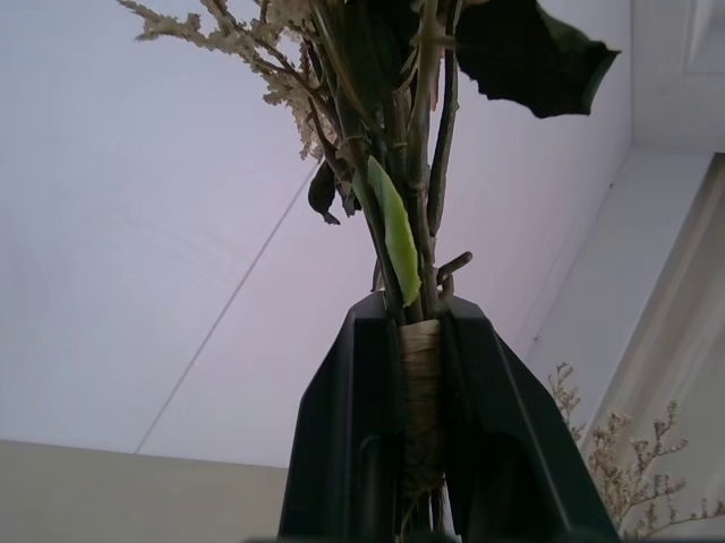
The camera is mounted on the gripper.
**whether the surface at (219, 319) is farther from the viewer than the dried bouquet at pixel (401, 227)
(Y/N)**
Y

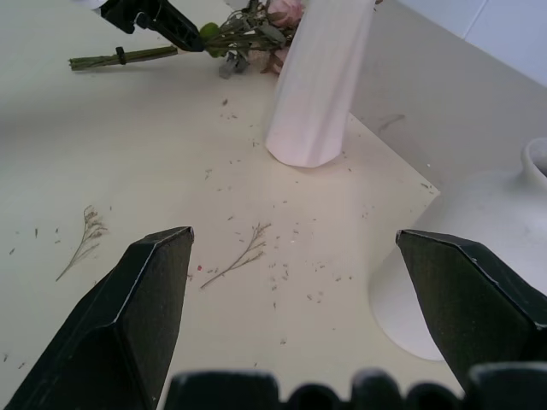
**whether the cone vase at pixel (321, 84) is farther from the viewer than the surface at (172, 249)
(Y/N)**
Y

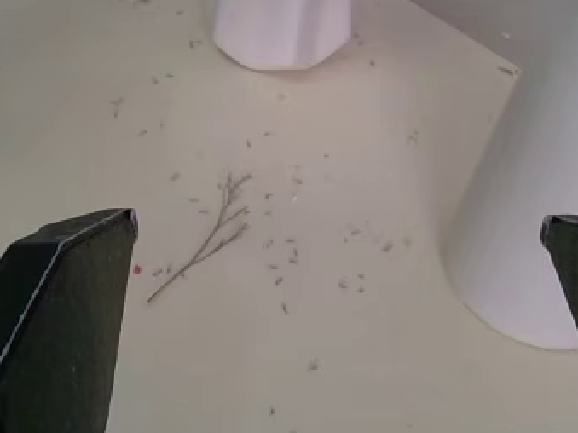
**whether the surface at (421, 244) is farther from the viewer than the surface at (381, 370)
(Y/N)**
Y

